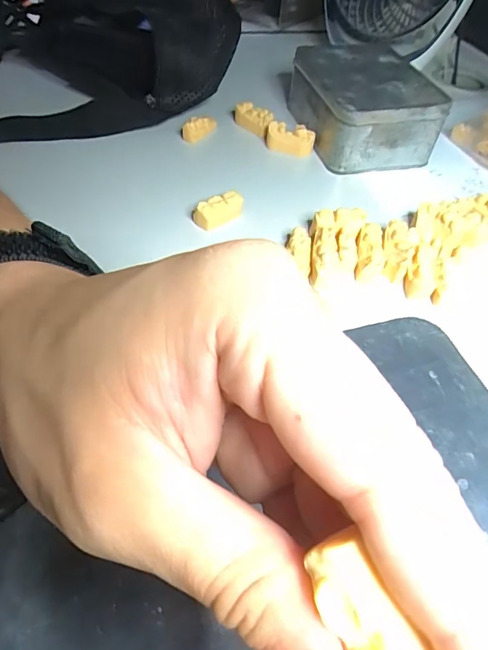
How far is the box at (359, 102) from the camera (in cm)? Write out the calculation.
Edges: (287, 105), (451, 105)
Real size ≈ 13.9 cm
Apparent size = 451 - 287 = 164 px
Focal length ≈ 430 px
Distance = focal length * real size / apparent size = 430 * 13.9 / 164 = 36.4 cm
